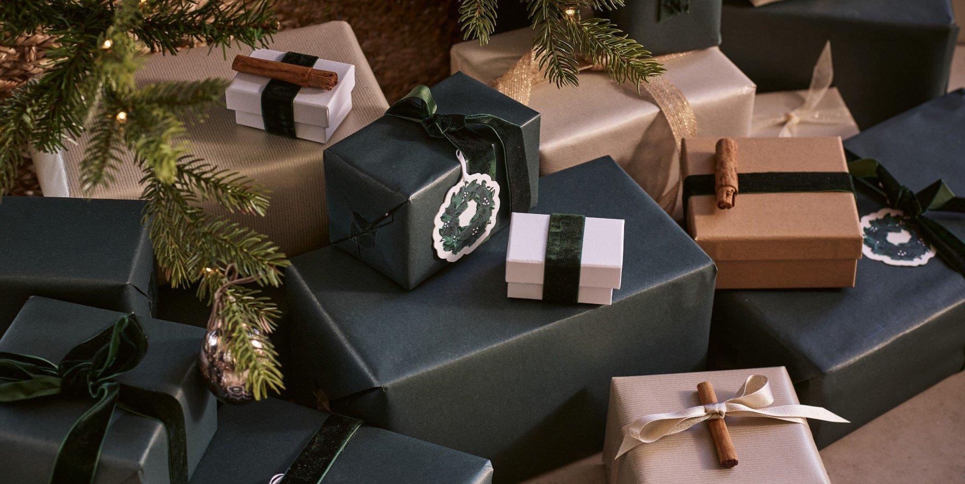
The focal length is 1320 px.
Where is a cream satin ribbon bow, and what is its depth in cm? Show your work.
Pixel: (733, 406)
Edges: (623, 431), (847, 421)
Size in pixels = sqrt((847 - 623)^2 + (431 - 421)^2) = 224 px
Actual size: about 16.3 cm
Depth = focal length * actual size / size in pixels = 1320 * 16.3 / 224 = 96.1 cm
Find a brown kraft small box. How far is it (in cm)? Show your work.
Pixel: (775, 213)
Edges: (682, 176), (860, 247)
Size in pixels = sqrt((860 - 682)^2 + (247 - 176)^2) = 192 px
Actual size: about 15.6 cm
Depth = focal length * actual size / size in pixels = 1320 * 15.6 / 192 = 107.2 cm
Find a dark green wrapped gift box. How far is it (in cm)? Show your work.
Pixel: (499, 337)
Edges: (287, 375), (710, 297)
Size in pixels = sqrt((710 - 287)^2 + (375 - 297)^2) = 430 px
Actual size: about 32.3 cm
Depth = focal length * actual size / size in pixels = 1320 * 32.3 / 430 = 99.2 cm
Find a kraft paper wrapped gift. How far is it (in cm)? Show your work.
Pixel: (246, 143)
Edges: (41, 178), (385, 108)
Size in pixels = sqrt((385 - 41)^2 + (178 - 108)^2) = 351 px
Actual size: about 28.0 cm
Depth = focal length * actual size / size in pixels = 1320 * 28.0 / 351 = 105.3 cm
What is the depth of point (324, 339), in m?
0.97
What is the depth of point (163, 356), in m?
0.87
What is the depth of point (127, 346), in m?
0.85
